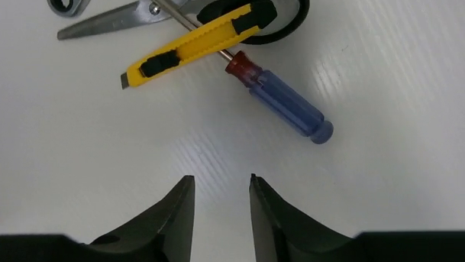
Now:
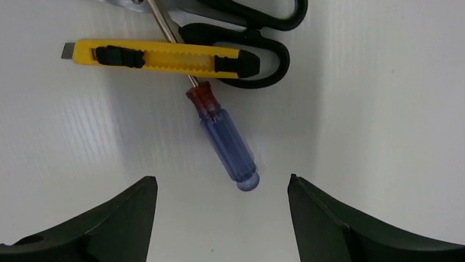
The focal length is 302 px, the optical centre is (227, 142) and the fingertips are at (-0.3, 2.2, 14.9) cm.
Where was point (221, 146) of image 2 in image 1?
[279, 106]
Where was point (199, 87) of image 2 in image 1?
[234, 59]
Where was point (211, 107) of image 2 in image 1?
[251, 72]
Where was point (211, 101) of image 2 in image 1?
[250, 66]
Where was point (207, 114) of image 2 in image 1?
[250, 80]
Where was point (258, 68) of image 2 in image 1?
[274, 10]
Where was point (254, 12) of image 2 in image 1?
out of view
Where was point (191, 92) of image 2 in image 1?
[228, 67]
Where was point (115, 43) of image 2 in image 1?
[152, 54]
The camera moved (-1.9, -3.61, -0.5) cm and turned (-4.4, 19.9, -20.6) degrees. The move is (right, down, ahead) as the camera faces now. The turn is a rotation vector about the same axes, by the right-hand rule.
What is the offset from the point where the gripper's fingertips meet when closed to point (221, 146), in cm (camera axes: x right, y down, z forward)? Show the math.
Match in image 1: (279, 106)
Lens distortion: small
Corrected for the turn = (279, 106) rotated by (4.4, -19.9, 20.6) degrees = (189, 85)
Parallax in y = 85 - 146 = -61 px
Pixels from centre = 85 - 142 = -57 px
Depth = (focal length · move down - pixels from centre · move ahead) / parallax = (302 · (-3.61) - (-57) · (-0.5)) / (-61) = (-1090.22 - 28.5) / (-61) = -1118.72 / (-61) = 18.3 cm
Right of the camera = (x - centre x) · depth / focal length = (221 - 227) · 18.3 / 302 = -0.4 cm
Down from the camera = (y - centre y) · depth / focal length = (146 - 142) · 18.3 / 302 = 0.2 cm
From the fingertips = (right, down, depth) - fingertips = (-0.4, 0.2, 18.3) - (-0.3, 2.2, 14.9) = (-0.1, -2.0, 3.4) cm
Is that point where the fingertips would close? no
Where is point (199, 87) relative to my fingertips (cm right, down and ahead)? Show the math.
Match in image 1: (234, 59)
Lens distortion: small
Corrected for the turn = (234, 59) rotated by (4.4, -19.9, 20.6) degrees = (163, 19)
Parallax in y = 19 - 87 = -68 px
Pixels from centre = 19 - 142 = -123 px
Depth = (focal length · move down - pixels from centre · move ahead) / parallax = (302 · (-3.61) - (-123) · (-0.5)) / (-68) = (-1090.22 - 61.5) / (-68) = -1151.72 / (-68) = 16.9 cm
Right of the camera = (x - centre x) · depth / focal length = (199 - 227) · 16.9 / 302 = -1.6 cm
Down from the camera = (y - centre y) · depth / focal length = (87 - 142) · 16.9 / 302 = -3.1 cm
From the fingertips = (right, down, depth) - fingertips = (-1.6, -3.1, 16.9) - (-0.3, 2.2, 14.9) = (-1.3, -5.3, 2.0) cm
Is that point where the fingertips would close? no
